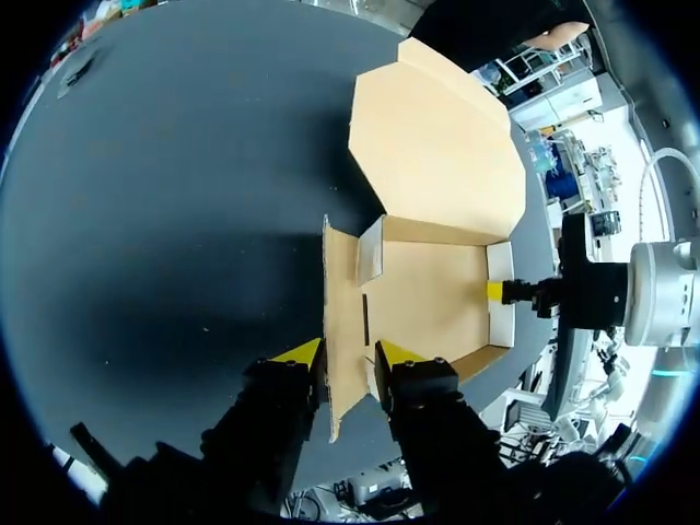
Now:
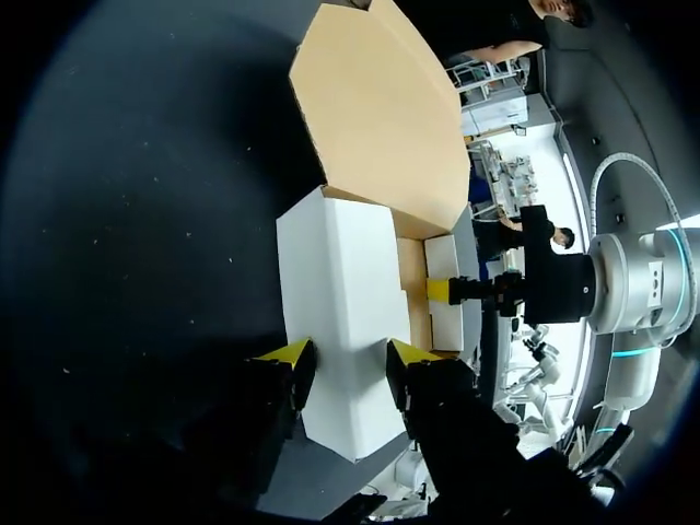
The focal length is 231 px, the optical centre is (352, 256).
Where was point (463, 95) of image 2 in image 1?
[536, 83]
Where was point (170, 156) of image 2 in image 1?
[283, 197]
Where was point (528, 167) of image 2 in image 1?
[611, 158]
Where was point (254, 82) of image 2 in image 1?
[332, 130]
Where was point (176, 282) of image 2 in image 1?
[294, 275]
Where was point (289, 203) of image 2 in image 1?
[367, 225]
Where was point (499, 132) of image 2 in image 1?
[578, 120]
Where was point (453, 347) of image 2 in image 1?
[504, 343]
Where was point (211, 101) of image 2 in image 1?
[304, 152]
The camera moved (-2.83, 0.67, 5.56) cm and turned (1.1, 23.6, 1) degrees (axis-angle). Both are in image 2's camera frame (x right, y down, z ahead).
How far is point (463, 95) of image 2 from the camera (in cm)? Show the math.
In image 1: (536, 83)
Lens distortion: too large to triangulate
Depth ≈ 275.1 cm
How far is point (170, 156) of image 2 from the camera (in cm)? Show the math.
In image 1: (283, 197)
Lens distortion: too large to triangulate
Depth ≈ 7.7 cm
